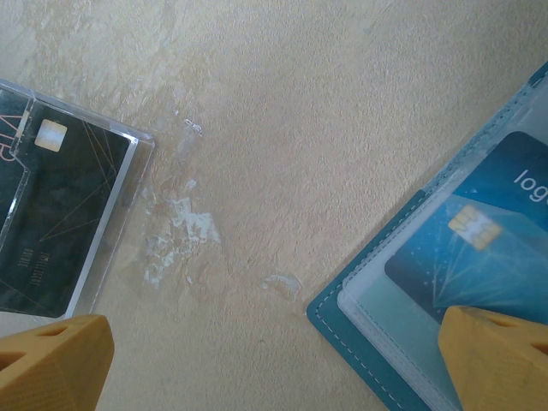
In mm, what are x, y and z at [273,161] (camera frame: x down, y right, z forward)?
(-16, 1, 131)

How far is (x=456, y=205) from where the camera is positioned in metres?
0.099

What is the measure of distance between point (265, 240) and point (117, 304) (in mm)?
78

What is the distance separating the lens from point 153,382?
13.9 cm

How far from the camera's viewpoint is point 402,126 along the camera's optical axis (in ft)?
0.376

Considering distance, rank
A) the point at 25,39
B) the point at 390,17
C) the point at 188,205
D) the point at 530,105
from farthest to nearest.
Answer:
the point at 25,39
the point at 188,205
the point at 390,17
the point at 530,105

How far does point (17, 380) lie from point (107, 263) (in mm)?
97

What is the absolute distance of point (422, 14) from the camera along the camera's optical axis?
116mm

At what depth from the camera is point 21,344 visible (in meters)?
0.074

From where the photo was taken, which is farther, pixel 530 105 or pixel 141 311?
pixel 141 311

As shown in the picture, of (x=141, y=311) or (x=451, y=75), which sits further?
(x=141, y=311)

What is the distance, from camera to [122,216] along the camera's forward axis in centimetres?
15.4

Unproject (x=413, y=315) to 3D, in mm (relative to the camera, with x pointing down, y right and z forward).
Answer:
(34, 43, 100)

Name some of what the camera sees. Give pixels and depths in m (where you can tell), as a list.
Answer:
- black card [51,223]: 0.136 m
- clear case [111,205]

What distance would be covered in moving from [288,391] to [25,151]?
0.135 metres

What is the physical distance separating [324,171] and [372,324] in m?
0.054

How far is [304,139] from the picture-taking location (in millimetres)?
127

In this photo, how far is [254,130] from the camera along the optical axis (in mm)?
135
